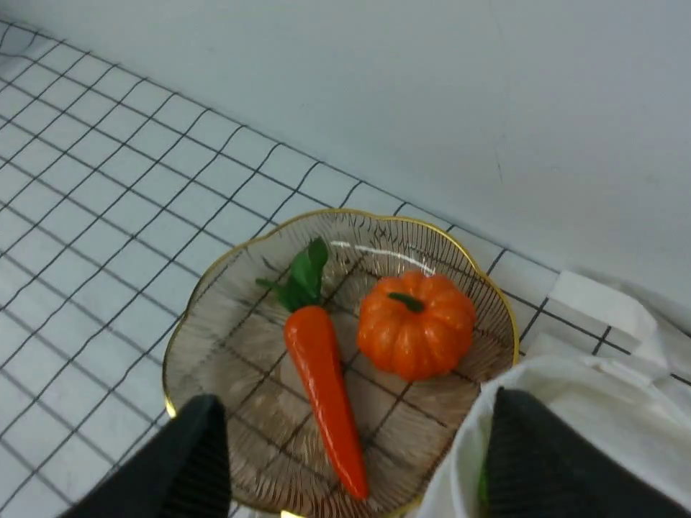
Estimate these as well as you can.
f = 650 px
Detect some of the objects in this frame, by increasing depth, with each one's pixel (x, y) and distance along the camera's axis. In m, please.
orange toy pumpkin: [414, 325]; 0.448 m
orange toy carrot: [310, 339]; 0.473 m
green object: [302, 287]; 0.505 m
clear glass bowl: [227, 344]; 0.518 m

